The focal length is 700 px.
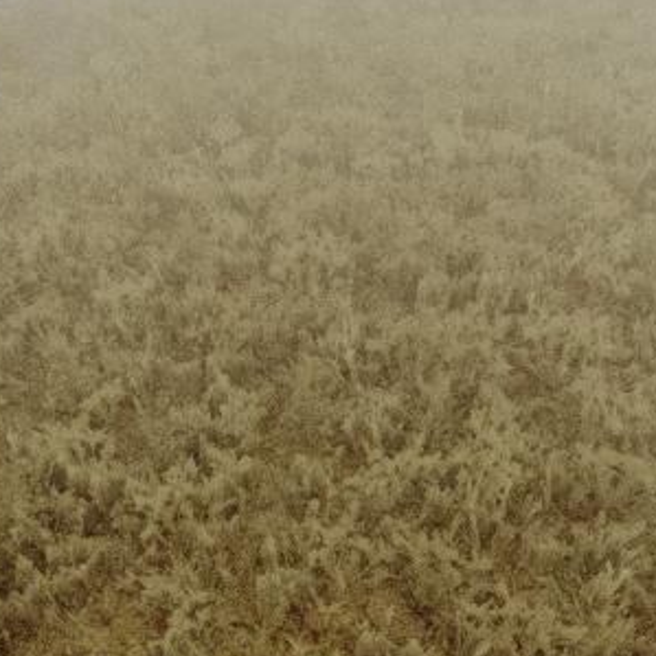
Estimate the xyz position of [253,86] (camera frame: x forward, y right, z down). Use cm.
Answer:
(805, -89, -272)

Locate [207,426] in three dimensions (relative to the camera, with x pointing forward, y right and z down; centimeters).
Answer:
(465, -83, 67)

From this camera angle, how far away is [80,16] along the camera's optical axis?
9.50m

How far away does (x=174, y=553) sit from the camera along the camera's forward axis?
4104 mm

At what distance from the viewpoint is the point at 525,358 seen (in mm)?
5140

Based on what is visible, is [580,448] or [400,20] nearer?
[580,448]

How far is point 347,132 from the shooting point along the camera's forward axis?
7379mm

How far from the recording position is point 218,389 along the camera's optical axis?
194 inches

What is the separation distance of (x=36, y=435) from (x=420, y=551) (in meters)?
2.45

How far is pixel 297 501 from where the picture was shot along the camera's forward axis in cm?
435

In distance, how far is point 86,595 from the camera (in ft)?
12.9

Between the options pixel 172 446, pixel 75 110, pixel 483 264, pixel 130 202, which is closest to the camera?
pixel 172 446

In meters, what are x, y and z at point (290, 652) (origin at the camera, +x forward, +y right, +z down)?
(3.74, -0.21, 1.77)

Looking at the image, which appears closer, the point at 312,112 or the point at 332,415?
the point at 332,415

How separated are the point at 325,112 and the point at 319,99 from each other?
82 centimetres

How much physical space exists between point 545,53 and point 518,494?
6.50m

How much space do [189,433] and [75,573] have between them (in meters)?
1.17

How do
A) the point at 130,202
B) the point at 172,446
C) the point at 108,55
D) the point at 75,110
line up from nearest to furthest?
the point at 172,446 → the point at 130,202 → the point at 75,110 → the point at 108,55

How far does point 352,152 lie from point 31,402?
3.95 metres

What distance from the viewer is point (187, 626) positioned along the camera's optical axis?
347cm

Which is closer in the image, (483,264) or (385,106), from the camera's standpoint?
(483,264)

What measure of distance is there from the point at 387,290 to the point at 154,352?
2128 millimetres

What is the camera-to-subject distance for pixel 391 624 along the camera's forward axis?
388 cm
